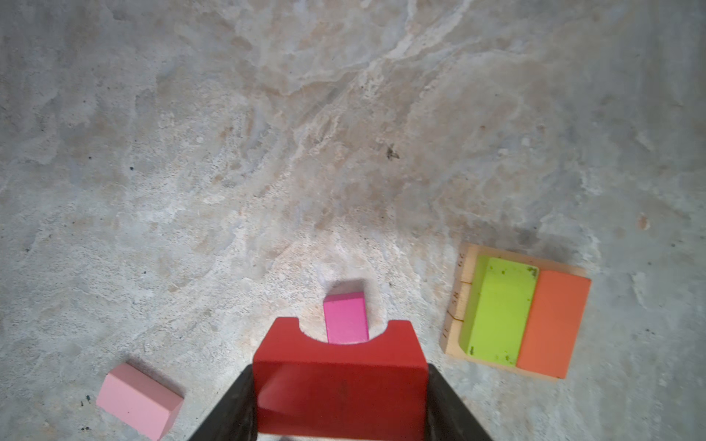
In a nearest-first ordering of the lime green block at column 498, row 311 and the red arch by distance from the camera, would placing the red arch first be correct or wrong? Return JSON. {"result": "correct"}
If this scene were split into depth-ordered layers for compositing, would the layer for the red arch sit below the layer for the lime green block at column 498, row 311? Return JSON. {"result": "no"}
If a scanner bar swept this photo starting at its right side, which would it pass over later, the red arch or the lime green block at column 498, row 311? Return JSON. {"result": "the red arch"}
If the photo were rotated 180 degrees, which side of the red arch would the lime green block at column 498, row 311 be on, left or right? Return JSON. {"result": "left"}
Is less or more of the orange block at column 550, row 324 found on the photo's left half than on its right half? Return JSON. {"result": "less"}
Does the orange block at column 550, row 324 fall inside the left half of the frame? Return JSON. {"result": "no"}
